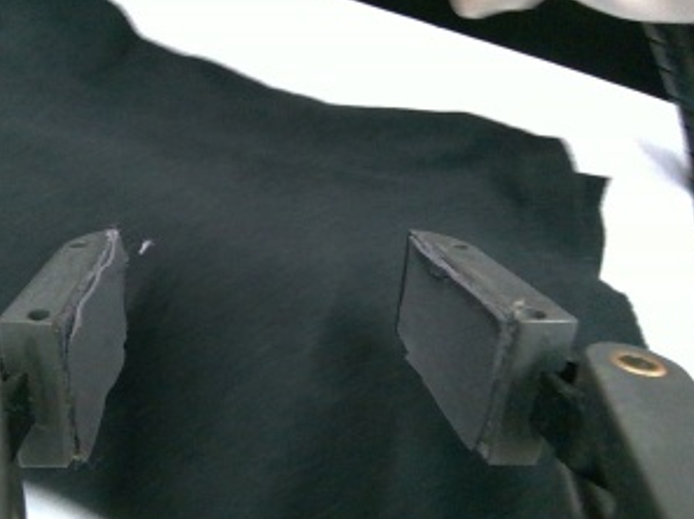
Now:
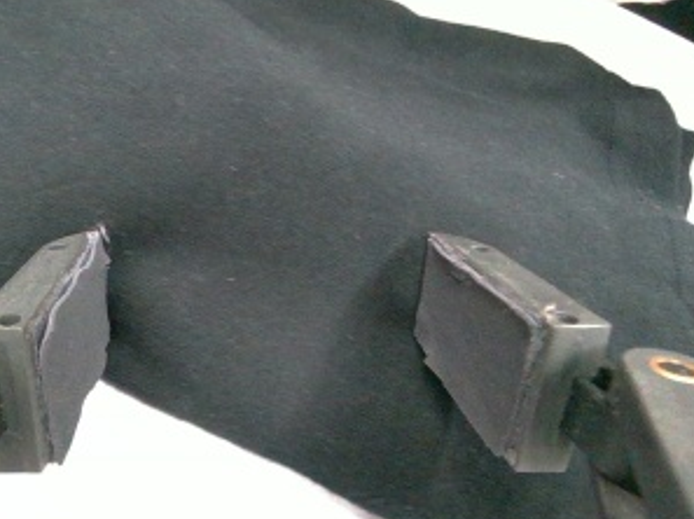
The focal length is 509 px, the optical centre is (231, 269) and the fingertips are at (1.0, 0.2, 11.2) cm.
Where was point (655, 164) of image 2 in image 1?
[565, 216]
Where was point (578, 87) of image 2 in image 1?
[486, 149]
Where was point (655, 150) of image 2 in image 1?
[564, 201]
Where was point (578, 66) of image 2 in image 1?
[481, 129]
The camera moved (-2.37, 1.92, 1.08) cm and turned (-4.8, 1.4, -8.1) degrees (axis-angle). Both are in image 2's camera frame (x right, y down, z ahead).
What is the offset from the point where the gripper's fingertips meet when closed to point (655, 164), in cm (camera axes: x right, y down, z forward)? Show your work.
Match in image 1: (565, 216)
Lens distortion: small
Corrected for the turn = (565, 216) rotated by (4.8, -1.4, 8.1) degrees = (557, 220)
Disparity in x = 557 - 655 = -98 px
Pixels from centre = 557 - 231 = 326 px
Depth = (focal length * move right - pixels from centre * move ahead) / disparity = (509 * (-2.37) - 326 * 1.08) / (-98) = (-1206.33 - 352.08) / (-98) = -1558.41 / (-98) = 15.9 cm
Right of the camera: about 13.4 cm
Down from the camera: about -3.3 cm
From the fingertips = (right, down, depth) - fingertips = (13.4, -3.3, 15.9) - (1.0, 0.2, 11.2) = (12.4, -3.5, 4.7) cm
Would closing now pinch that exact spot? no
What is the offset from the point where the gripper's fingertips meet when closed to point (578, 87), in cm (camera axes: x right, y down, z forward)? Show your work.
Match in image 1: (486, 149)
Lens distortion: small
Corrected for the turn = (486, 149) rotated by (4.8, -1.4, 8.1) degrees = (493, 142)
Disparity in x = 493 - 578 = -85 px
Pixels from centre = 493 - 231 = 262 px
Depth = (focal length * move right - pixels from centre * move ahead) / disparity = (509 * (-2.37) - 262 * 1.08) / (-85) = (-1206.33 - 282.96) / (-85) = -1489.29 / (-85) = 17.5 cm
Right of the camera: about 12.1 cm
Down from the camera: about -6.3 cm
From the fingertips = (right, down, depth) - fingertips = (12.1, -6.3, 17.5) - (1.0, 0.2, 11.2) = (11.1, -6.5, 6.3) cm
Would closing now pinch that exact spot? no
